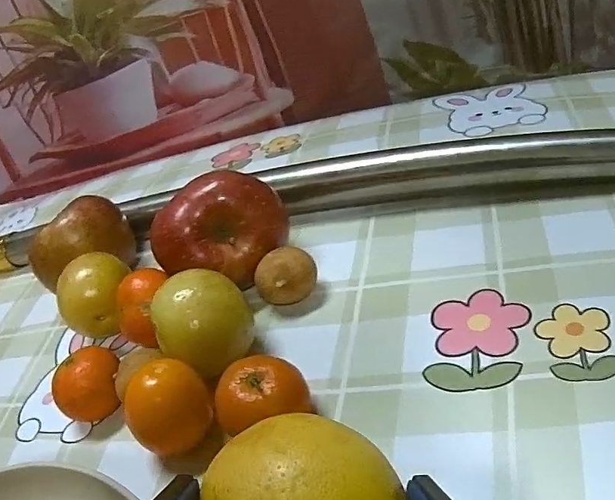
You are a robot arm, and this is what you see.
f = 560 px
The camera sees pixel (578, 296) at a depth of 23 cm.
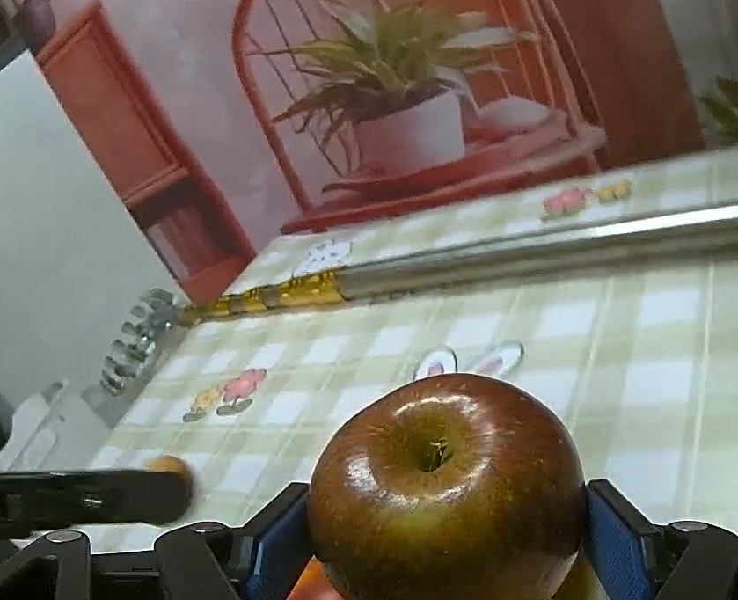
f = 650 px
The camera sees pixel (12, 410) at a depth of 156 cm.
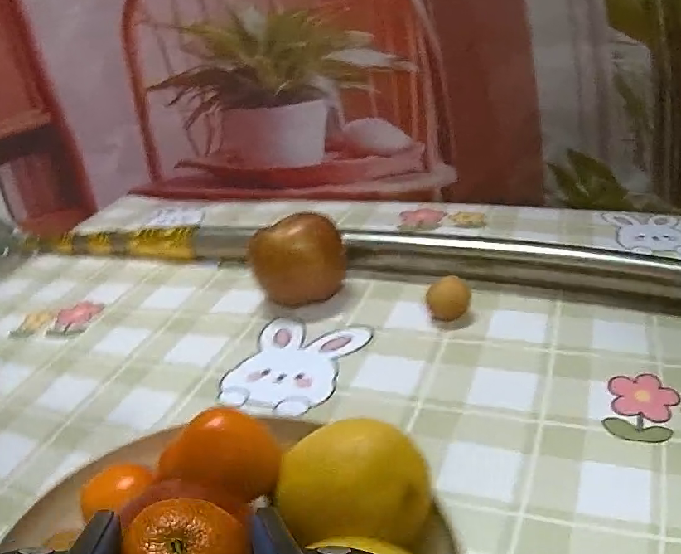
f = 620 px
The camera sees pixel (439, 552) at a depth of 21 cm.
